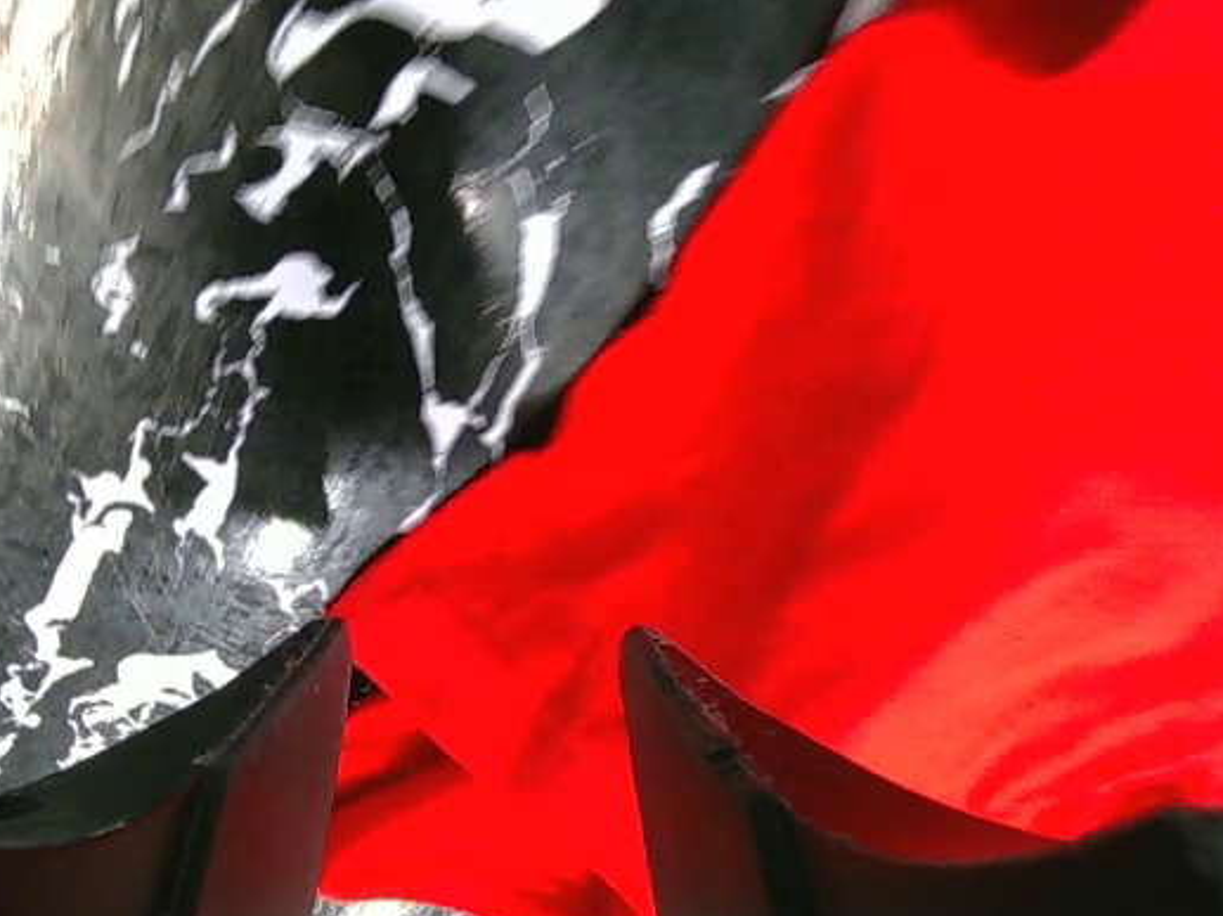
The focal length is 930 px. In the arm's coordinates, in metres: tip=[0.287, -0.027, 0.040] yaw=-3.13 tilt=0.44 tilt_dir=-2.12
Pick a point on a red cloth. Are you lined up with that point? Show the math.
Red cloth: at (909, 462)
Spot straight below the gripper: (453, 579)
Gap right in the image ≈ 0.079 m
Gap up in the image ≈ 0.023 m
Image right, in the arm's axes = (cos(yaw), sin(yaw)) = (cos(-3.13), sin(-3.13)) = (-1.000, -0.012)
Image up, in the arm's axes = (-sin(yaw), cos(yaw)) = (0.012, -1.000)
Move = gap right × image right + gap up × image up = 0.079 × (-1.000, -0.012) + 0.023 × (0.012, -1.000) = (-0.079, -0.024) m
Goal = tip + move = (0.287, -0.027) + (-0.079, -0.024) = (0.208, -0.051) m
Length of the move = √((-0.079)² + (-0.024)²) = 0.083 m
Lined up (within 0.02 m)? 0.083 ≥ 0.02, so no
